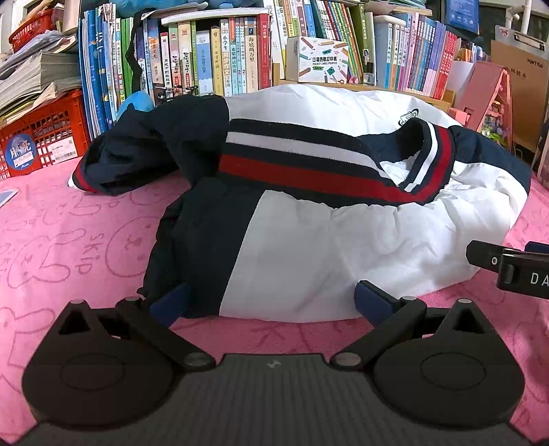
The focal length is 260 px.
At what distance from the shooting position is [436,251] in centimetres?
15.9

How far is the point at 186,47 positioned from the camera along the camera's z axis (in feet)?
1.20

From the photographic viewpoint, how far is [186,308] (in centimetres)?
12.2

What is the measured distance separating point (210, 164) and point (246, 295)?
0.10 metres

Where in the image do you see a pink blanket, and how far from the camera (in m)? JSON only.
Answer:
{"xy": [69, 233], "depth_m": 0.196}

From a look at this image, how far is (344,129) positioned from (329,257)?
21.2 cm

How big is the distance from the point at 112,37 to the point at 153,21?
0.08m

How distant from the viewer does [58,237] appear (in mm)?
190

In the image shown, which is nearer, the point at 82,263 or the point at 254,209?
the point at 254,209

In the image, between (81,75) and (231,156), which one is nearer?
(231,156)

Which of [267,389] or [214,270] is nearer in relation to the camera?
[267,389]

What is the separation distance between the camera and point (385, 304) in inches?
3.85

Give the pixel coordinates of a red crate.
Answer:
(38, 137)

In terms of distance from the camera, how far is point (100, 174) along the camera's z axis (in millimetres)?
223

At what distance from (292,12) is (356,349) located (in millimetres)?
568

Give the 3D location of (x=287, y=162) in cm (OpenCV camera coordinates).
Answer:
(0.8, -3.8, 15.8)

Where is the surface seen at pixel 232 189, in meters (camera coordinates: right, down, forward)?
(-0.026, -0.021, 0.158)

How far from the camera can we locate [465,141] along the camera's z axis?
228 mm

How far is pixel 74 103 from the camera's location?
1.007ft
